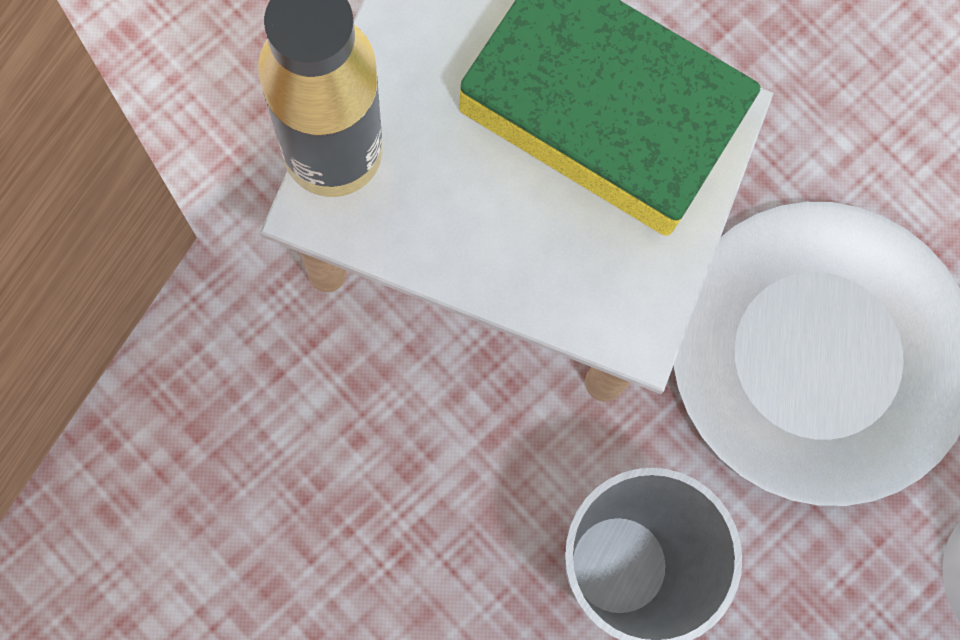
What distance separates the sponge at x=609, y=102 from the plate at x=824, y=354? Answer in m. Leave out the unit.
0.193

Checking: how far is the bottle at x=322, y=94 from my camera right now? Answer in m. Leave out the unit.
0.498

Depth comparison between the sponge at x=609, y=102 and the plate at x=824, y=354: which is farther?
plate

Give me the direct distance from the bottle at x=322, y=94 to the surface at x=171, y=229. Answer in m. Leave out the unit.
0.180

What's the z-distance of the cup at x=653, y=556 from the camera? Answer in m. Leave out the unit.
0.672

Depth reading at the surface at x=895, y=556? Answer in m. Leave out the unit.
0.681

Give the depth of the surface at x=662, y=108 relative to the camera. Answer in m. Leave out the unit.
0.585

